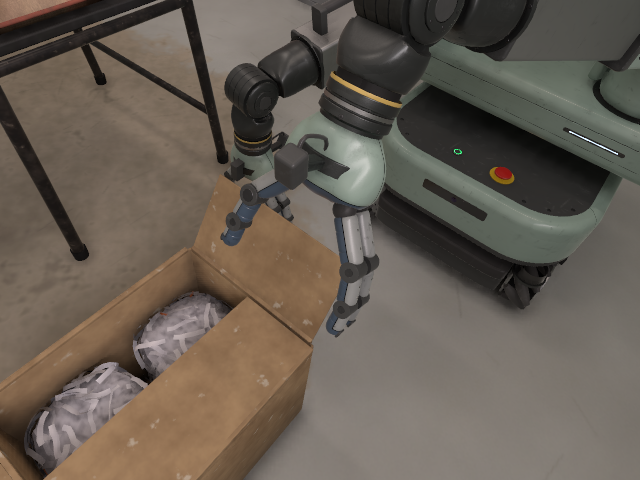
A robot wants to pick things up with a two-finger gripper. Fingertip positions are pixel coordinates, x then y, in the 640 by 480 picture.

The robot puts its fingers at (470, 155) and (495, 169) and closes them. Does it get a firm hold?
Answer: No

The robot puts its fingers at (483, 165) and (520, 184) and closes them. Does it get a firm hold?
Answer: Yes

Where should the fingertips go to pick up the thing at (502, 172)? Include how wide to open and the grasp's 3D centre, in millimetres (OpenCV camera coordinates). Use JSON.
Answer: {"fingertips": [[488, 169], [516, 181]], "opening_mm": 57, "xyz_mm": [353, -125, 862]}

